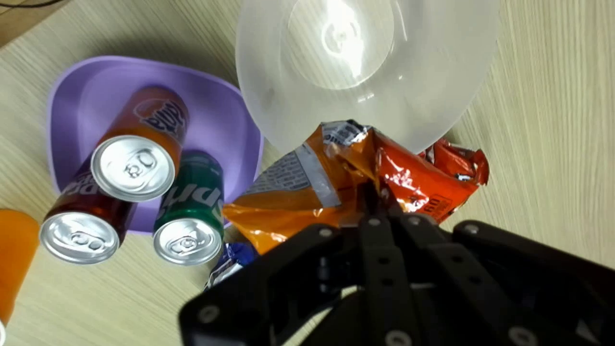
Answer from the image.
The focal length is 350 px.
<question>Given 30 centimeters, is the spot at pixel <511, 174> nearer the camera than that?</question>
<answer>nope</answer>
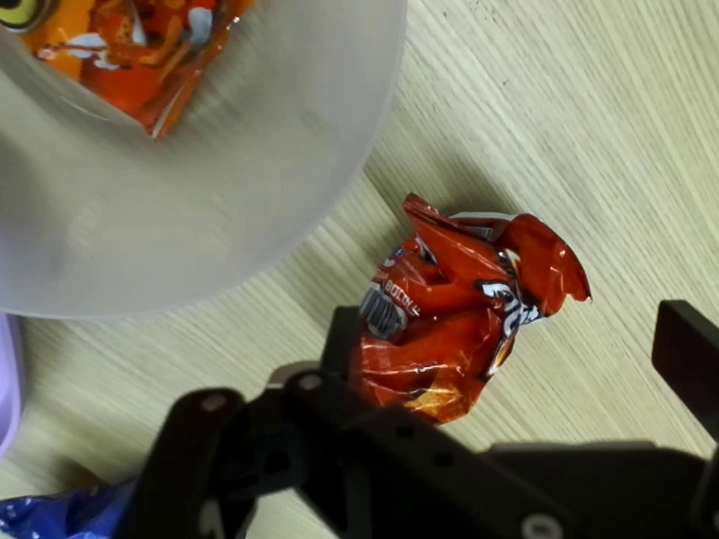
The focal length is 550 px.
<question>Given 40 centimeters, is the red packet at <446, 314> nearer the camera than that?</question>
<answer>yep</answer>
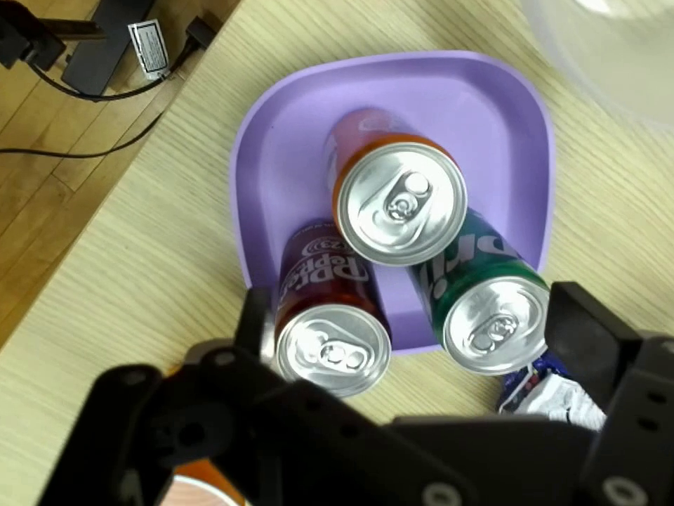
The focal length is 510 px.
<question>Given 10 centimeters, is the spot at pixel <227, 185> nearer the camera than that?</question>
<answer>nope</answer>
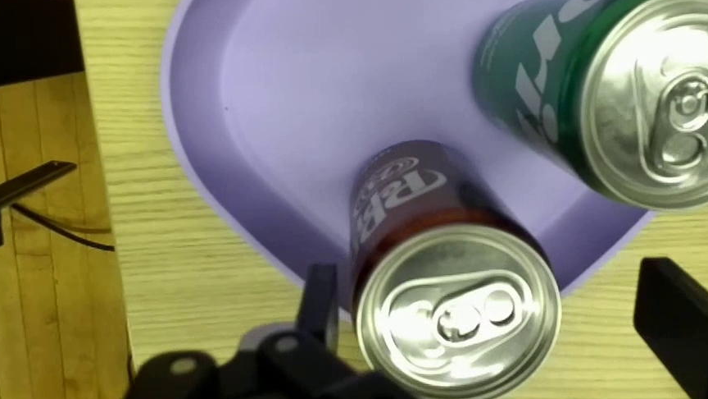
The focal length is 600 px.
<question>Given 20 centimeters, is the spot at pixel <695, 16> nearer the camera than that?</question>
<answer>yep</answer>
